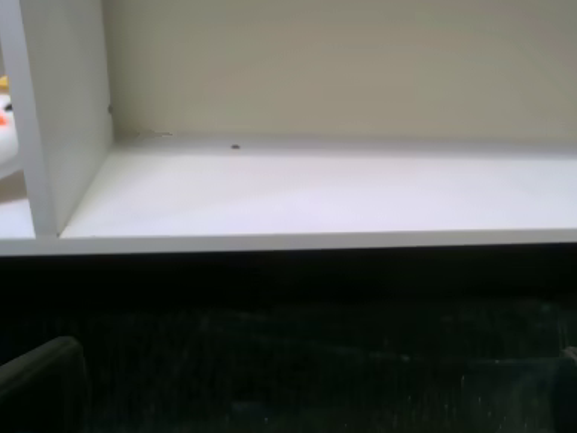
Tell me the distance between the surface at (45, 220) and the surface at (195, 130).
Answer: roughly 20.3 centimeters
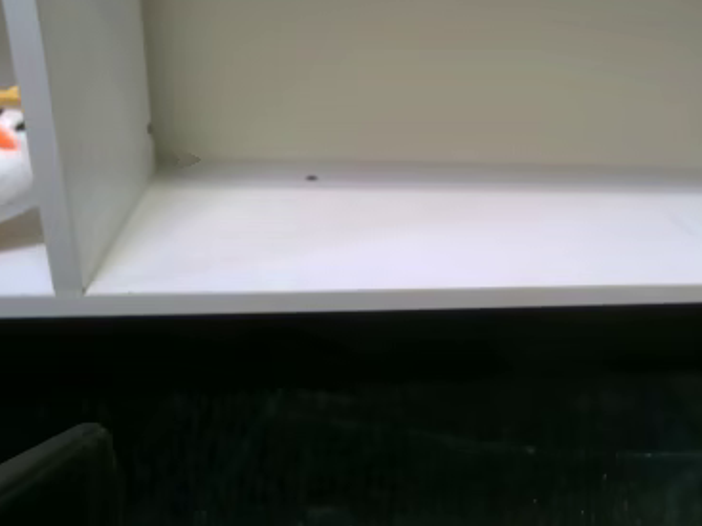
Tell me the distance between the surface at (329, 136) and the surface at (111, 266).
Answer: roughly 20.2 centimeters
